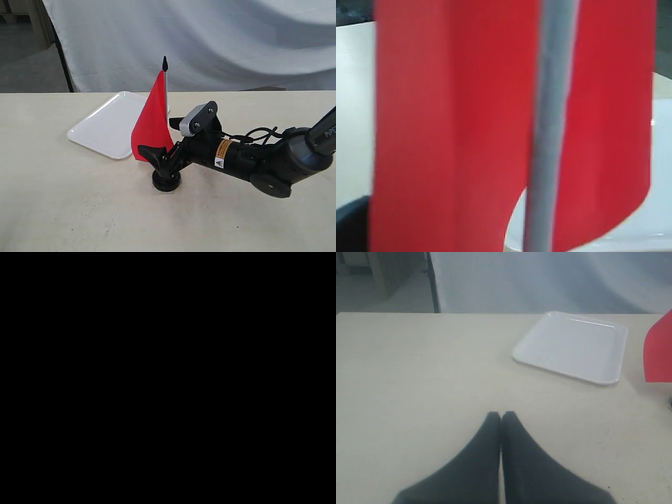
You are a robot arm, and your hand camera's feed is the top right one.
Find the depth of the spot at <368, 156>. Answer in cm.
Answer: 39.6 cm
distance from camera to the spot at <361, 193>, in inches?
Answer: 13.6 in
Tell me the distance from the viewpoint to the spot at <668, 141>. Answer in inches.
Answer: 15.3 in
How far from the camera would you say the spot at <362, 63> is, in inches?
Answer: 23.9 in
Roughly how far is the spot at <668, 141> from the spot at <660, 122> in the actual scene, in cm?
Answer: 3.7 cm
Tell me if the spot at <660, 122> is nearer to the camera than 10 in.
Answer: nope
